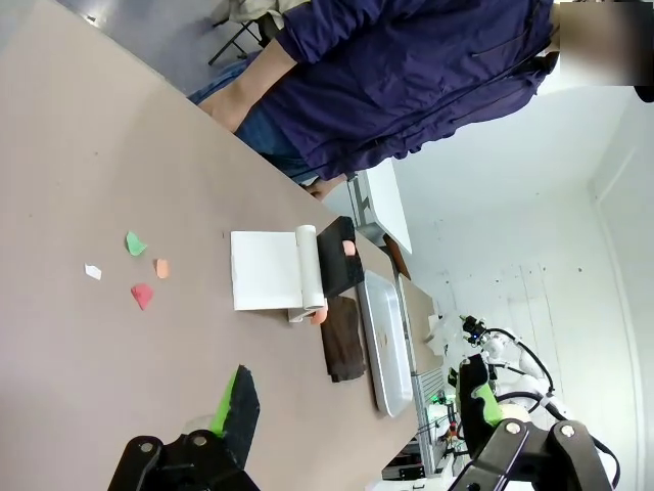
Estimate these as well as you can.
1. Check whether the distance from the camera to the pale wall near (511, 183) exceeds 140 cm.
Yes
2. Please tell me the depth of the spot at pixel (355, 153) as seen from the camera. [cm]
76.2 cm
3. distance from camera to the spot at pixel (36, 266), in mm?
215 mm
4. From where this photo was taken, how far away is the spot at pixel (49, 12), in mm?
234 mm
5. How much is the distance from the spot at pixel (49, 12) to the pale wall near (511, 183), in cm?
354.3 cm
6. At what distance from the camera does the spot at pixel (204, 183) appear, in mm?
434 mm
